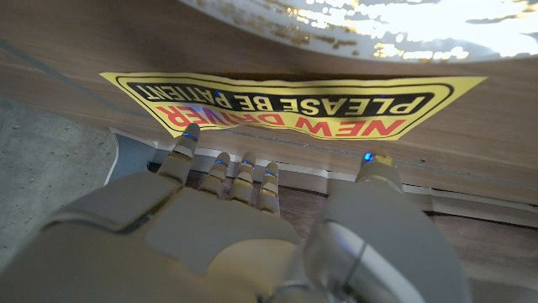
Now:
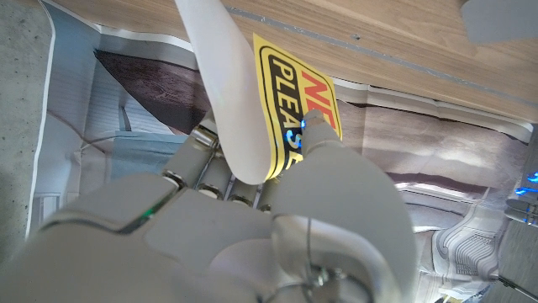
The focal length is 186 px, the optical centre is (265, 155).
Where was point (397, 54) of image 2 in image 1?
[479, 172]
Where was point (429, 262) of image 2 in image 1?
out of view
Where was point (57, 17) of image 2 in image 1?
[122, 142]
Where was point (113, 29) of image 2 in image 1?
[167, 145]
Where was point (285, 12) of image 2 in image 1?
[331, 141]
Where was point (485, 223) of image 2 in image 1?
out of view
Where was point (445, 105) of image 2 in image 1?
out of view
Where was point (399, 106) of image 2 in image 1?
[482, 215]
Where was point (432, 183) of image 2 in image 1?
out of view
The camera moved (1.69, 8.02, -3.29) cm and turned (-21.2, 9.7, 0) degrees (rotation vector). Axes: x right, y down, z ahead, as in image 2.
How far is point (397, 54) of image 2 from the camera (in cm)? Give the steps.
Match in image 1: (479, 172)
Lens distortion: small, but non-square pixels can throw off triangulation
Estimated depth ≈ 31.8 cm
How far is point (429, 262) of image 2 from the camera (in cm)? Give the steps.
Match in image 1: out of view, so can't triangulate
Estimated depth ≈ 74.5 cm
